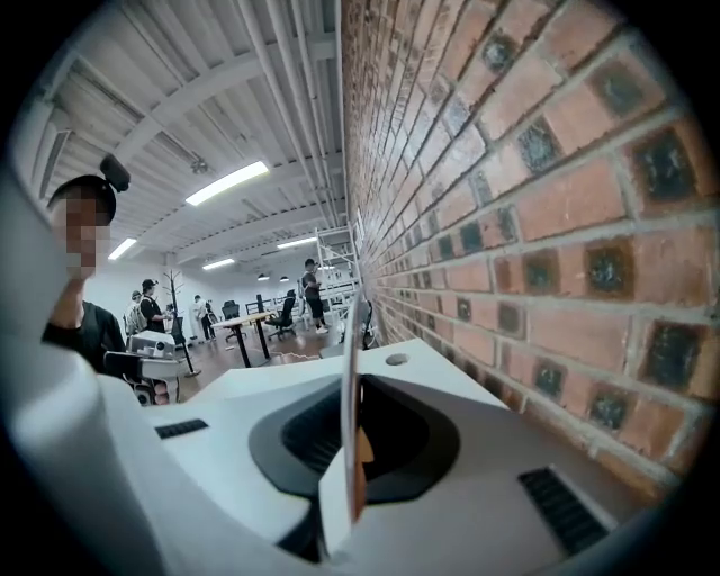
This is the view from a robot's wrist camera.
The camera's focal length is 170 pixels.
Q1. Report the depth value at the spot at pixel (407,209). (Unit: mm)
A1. Its depth is about 450 millimeters.

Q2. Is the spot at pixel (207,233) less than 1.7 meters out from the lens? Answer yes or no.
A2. no

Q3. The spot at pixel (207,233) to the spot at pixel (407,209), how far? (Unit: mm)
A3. ~5217 millimeters

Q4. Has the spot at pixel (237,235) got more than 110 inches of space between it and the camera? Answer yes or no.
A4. yes

